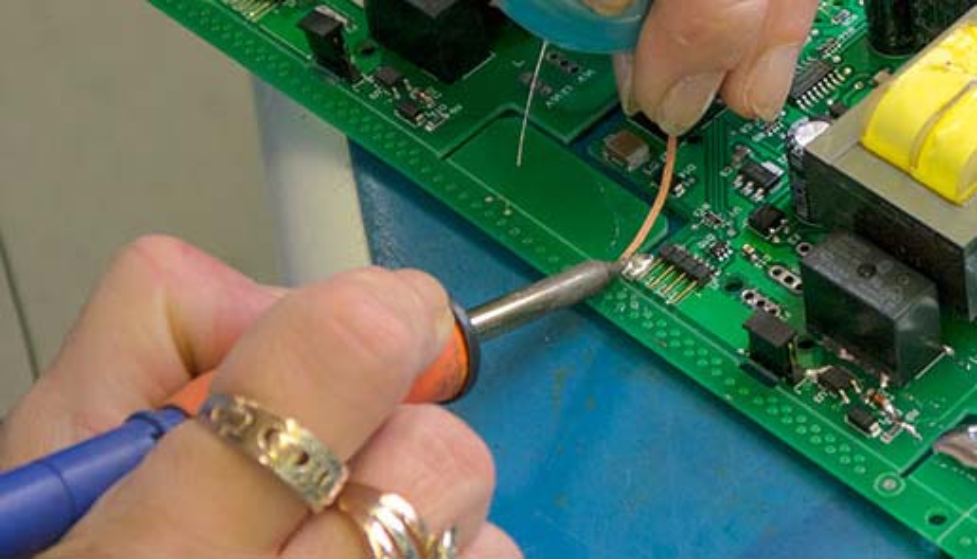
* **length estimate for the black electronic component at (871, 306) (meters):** 0.026
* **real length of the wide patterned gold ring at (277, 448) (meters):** 0.020
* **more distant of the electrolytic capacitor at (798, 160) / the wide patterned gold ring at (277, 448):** electrolytic capacitor
